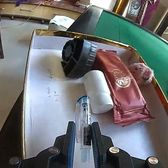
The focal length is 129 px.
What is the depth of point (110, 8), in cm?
176.2
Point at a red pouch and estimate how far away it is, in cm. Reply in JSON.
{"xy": [122, 86], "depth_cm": 19.4}
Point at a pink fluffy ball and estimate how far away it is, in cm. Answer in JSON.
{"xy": [142, 71], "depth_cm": 22.5}
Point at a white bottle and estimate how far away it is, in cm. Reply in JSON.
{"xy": [98, 90], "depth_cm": 17.1}
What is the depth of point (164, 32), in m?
1.51
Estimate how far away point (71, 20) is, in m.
1.15
